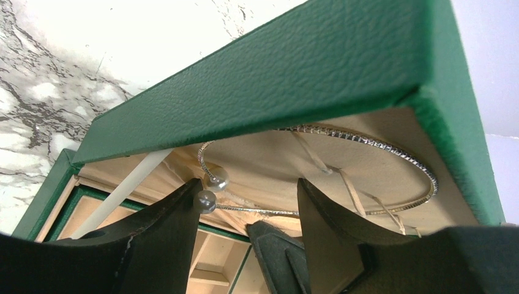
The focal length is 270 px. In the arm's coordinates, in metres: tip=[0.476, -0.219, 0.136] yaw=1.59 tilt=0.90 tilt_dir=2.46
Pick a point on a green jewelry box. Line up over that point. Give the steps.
Green jewelry box: at (354, 61)
Where the gripper would land: (228, 174)
Error right in the image ≈ -0.032 m (measured parallel to the ground, though from here the point appears right of the landing spot)
Error up in the image ≈ 0.058 m
Image right, in the arm's axes = (cos(yaw), sin(yaw)) = (cos(1.59), sin(1.59)) = (-0.019, 1.000)
Image up, in the arm's axes = (-sin(yaw), cos(yaw)) = (-1.000, -0.019)
Move = error right × image right + error up × image up = -0.032 × (-0.019, 1.000) + 0.058 × (-1.000, -0.019) = (-0.057, -0.033) m
Goal = tip + move = (0.476, -0.219) + (-0.057, -0.033) = (0.419, -0.252) m
Length of the move = √((-0.057)² + (-0.033)²) = 0.066 m
Lined up before moving (within 0.02 m)? 0.066 ≥ 0.02, so no
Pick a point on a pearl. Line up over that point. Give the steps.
Pearl: at (204, 200)
Where the gripper would land: (228, 174)
Error right in the image ≈ -0.023 m
Error up in the image ≈ -0.007 m
Image right, in the arm's axes = (cos(yaw), sin(yaw)) = (cos(1.59), sin(1.59)) = (-0.019, 1.000)
Image up, in the arm's axes = (-sin(yaw), cos(yaw)) = (-1.000, -0.019)
Move = error right × image right + error up × image up = -0.023 × (-0.019, 1.000) + (-0.007) × (-1.000, -0.019) = (0.007, -0.023) m
Goal = tip + move = (0.476, -0.219) + (0.007, -0.023) = (0.483, -0.242) m
Length of the move = √(0.007² + (-0.023)²) = 0.024 m
Lined up before moving (within 0.02 m)? 0.024 ≥ 0.02, so no
